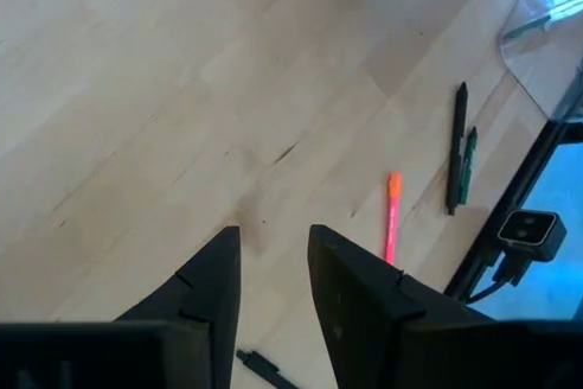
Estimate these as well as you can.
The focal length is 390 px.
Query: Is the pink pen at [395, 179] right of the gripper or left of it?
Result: right
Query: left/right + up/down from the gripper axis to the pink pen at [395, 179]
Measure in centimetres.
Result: right 14, down 7
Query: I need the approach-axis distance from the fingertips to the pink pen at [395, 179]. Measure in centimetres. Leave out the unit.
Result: 26
